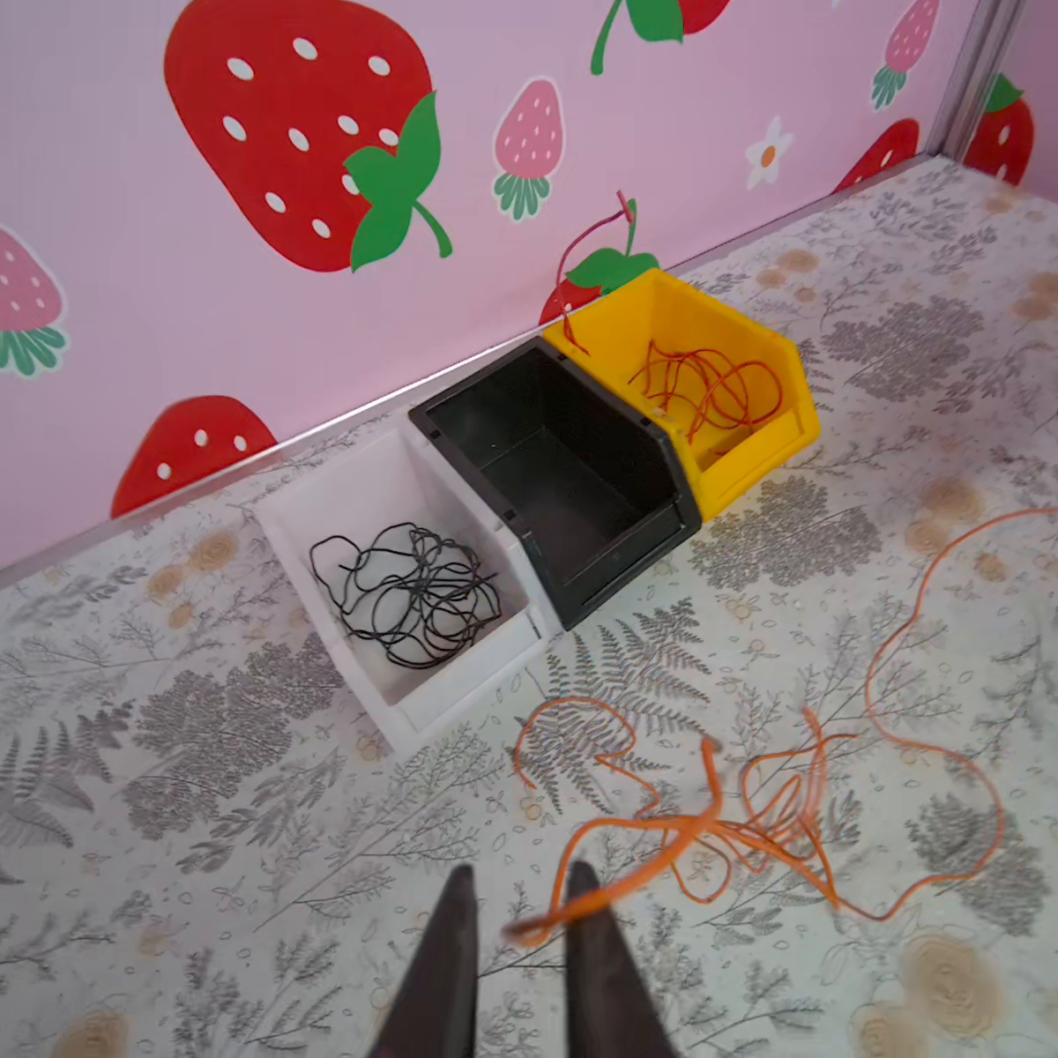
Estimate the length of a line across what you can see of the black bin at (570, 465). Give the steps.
True size ≈ 18.5 cm
Edge pixels: (492, 364), (644, 570)
Size in the image = sqrt((644 - 492)^2 + (570 - 364)^2) = 256 px
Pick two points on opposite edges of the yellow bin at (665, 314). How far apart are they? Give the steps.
True size ≈ 18.5 cm
Edge pixels: (622, 286), (778, 465)
Size in the image = sqrt((778 - 622)^2 + (465 - 286)^2) = 237 px
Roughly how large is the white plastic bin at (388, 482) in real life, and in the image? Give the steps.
True size ≈ 18.5 cm
Edge pixels: (328, 461), (488, 693)
Size in the image = sqrt((488 - 328)^2 + (693 - 461)^2) = 282 px
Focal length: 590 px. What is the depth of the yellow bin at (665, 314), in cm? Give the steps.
Depth = focal length * true size / size in the image = 590 * 18.5 / 237 = 46.1 cm
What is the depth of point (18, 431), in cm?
45.8
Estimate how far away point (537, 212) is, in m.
0.544
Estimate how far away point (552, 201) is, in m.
0.544
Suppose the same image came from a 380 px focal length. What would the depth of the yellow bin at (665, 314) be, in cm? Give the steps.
Depth = focal length * true size / size in the image = 380 * 18.5 / 237 = 29.7 cm
